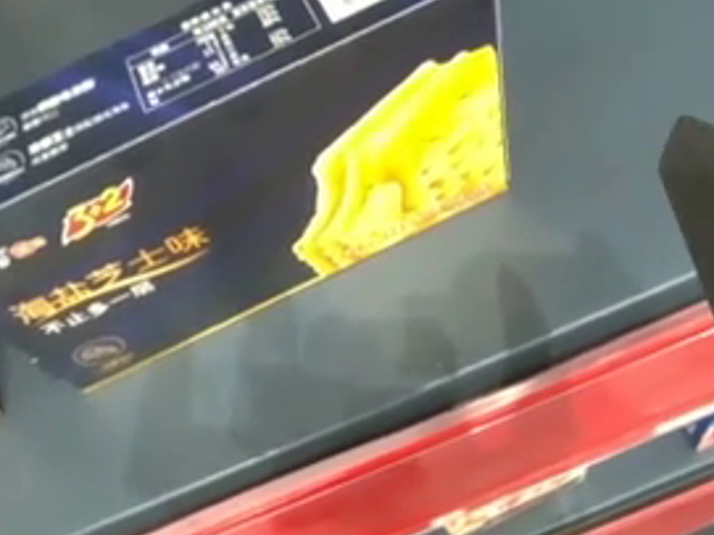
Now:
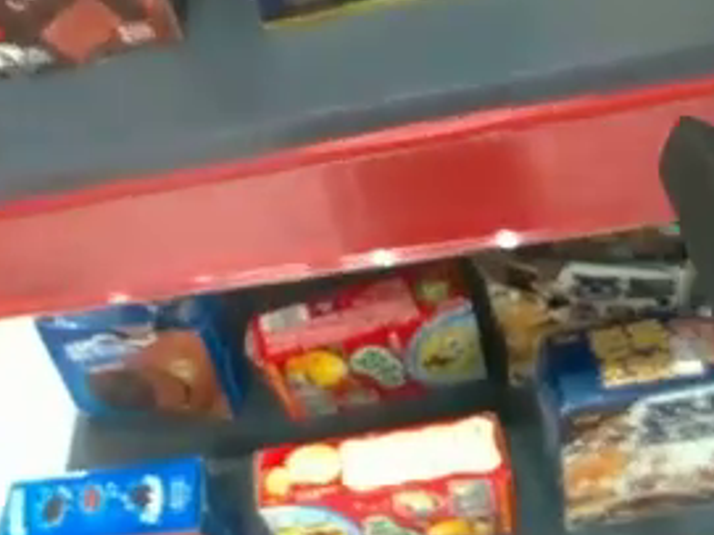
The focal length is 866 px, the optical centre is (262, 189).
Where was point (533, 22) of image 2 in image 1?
[330, 356]
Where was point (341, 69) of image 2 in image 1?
[165, 438]
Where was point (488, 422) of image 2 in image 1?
hidden
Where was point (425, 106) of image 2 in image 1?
[252, 475]
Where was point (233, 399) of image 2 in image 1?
hidden
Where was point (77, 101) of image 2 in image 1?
out of view
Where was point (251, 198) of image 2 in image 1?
out of view
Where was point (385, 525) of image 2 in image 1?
out of view
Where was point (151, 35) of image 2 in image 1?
out of view
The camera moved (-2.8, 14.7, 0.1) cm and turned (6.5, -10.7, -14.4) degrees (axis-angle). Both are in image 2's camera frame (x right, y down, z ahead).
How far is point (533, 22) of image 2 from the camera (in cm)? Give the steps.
In image 1: (330, 356)
Lens distortion: small
Without the rotation = (330, 356) rotated by (-6.5, 10.7, 14.4) degrees = (440, 500)
Parallax in y = 500 - 22 = 478 px
Pixels from centre = 500 - 189 = 311 px
Depth = (focal length * move down - pixels from centre * move ahead) / parallax = (866 * 14.7 - 311 * 0.1) / 478 = (12730.2 - 31.1) / 478 = 12699.1 / 478 = 26.6 cm
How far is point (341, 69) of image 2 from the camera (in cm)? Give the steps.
In image 1: (165, 438)
Lens distortion: small
Without the rotation = (165, 438) rotated by (-6.5, 10.7, 14.4) degrees = (252, 531)
Parallax in y = 531 - 69 = 462 px
Pixels from centre = 531 - 189 = 342 px
Depth = (focal length * move down - pixels from centre * move ahead) / parallax = (866 * 14.7 - 342 * 0.1) / 462 = (12730.2 - 34.2) / 462 = 12696 / 462 = 27.5 cm
